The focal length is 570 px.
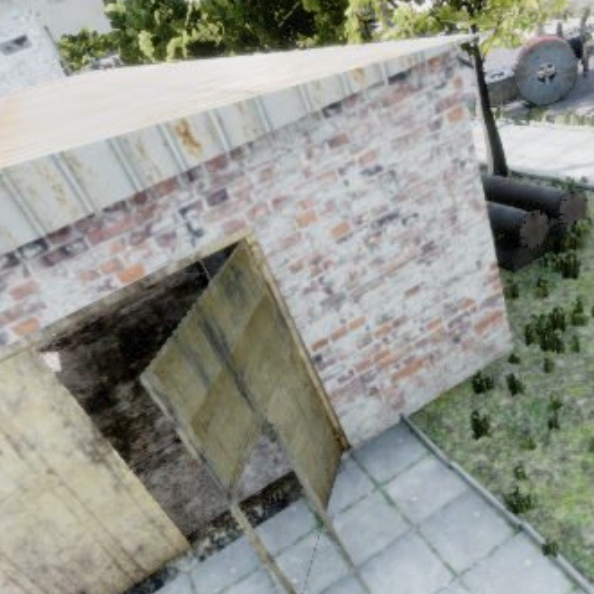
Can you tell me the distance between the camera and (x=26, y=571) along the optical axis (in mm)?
7661

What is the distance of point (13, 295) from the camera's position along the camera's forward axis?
22.0ft

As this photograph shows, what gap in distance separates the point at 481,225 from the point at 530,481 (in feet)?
12.8

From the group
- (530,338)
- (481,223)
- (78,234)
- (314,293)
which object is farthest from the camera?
(530,338)

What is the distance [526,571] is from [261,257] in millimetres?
5078

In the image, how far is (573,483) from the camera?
6.98m

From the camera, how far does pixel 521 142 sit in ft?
60.4

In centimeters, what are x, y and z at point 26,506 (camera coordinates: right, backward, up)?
(-337, -742, -268)

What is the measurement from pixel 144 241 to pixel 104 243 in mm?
419

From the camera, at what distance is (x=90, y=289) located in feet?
22.9

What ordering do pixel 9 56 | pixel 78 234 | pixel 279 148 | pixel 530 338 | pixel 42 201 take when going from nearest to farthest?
pixel 42 201 → pixel 78 234 → pixel 279 148 → pixel 530 338 → pixel 9 56

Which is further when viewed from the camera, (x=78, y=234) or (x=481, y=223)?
(x=481, y=223)

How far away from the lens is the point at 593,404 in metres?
8.01

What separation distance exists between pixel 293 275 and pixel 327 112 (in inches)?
81.0

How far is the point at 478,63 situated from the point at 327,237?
9.83 metres

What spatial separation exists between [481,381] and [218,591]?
513cm

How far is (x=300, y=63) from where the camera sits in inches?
378

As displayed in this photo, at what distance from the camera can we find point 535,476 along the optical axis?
7311mm

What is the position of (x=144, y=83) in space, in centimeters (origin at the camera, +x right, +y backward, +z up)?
(-342, -1473, 485)

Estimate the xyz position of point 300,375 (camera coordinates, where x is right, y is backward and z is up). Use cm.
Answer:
(8, -815, -115)

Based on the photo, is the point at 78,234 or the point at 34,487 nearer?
the point at 78,234

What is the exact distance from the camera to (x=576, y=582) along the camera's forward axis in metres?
5.78

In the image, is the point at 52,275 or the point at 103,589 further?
the point at 103,589
